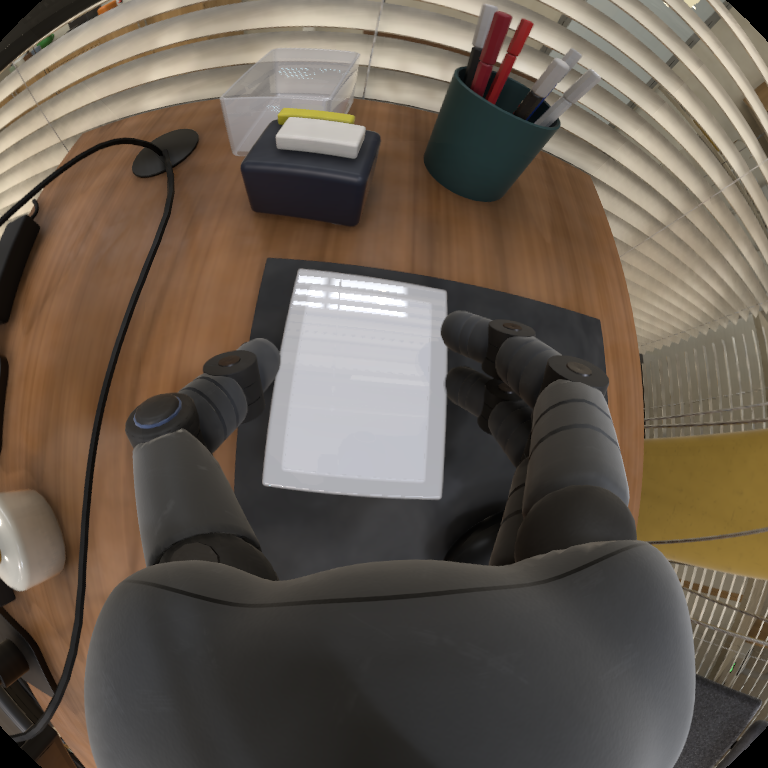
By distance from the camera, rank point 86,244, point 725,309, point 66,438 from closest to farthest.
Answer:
point 66,438 < point 86,244 < point 725,309

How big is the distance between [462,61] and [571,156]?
0.604ft

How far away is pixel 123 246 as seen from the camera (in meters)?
0.163

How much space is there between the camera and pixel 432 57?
187mm

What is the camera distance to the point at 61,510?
12.4 cm

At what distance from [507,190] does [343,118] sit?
0.151 meters

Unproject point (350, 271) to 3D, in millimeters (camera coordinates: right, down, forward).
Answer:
(-21, -71, 186)

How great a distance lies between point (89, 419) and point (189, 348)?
0.095 metres

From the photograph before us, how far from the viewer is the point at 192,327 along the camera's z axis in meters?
0.166

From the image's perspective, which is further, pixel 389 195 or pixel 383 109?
pixel 383 109

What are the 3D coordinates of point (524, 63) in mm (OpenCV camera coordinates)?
(140, -320, 165)

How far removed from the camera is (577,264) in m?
0.231

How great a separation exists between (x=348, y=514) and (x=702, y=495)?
30.62 inches

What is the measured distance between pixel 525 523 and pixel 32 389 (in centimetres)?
31.8

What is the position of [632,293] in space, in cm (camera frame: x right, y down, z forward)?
(59.2, -21.5, 55.0)

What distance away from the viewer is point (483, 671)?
0.058ft

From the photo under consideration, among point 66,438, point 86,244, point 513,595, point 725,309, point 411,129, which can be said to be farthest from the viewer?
point 725,309

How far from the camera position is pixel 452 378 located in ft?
0.510

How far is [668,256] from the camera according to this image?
0.404 metres

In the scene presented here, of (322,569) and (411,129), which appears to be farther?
(411,129)

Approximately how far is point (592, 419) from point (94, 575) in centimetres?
29.6

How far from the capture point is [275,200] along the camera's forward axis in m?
0.168

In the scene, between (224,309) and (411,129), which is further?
(411,129)
